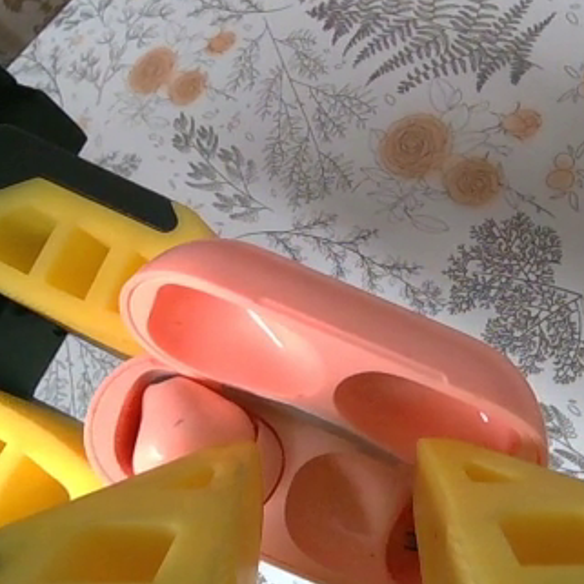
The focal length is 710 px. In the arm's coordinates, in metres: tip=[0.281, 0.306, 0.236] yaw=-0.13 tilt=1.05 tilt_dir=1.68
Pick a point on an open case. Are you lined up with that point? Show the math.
Open case: at (297, 348)
Where the gripper would land, going straight down: (360, 483)
Gap right in the picture ≈ -0.001 m
Gap up in the picture ≈ 0.014 m
Picture right, in the arm's axes = (cos(yaw), sin(yaw)) = (cos(-0.13), sin(-0.13)) = (0.992, -0.130)
Picture up, in the arm's axes = (-sin(yaw), cos(yaw)) = (0.130, 0.992)
Move = gap right * picture right + gap up * picture up = -0.001 * (0.992, -0.130) + 0.014 * (0.130, 0.992) = (0.001, 0.014) m
New position = tip + move = (0.281, 0.306) + (0.001, 0.014) = (0.282, 0.320) m
Distance to move = sqrt(0.001^2 + 0.014^2) = 0.014 m
Lined up (within 0.02 m)? 0.014 < 0.02, so yes
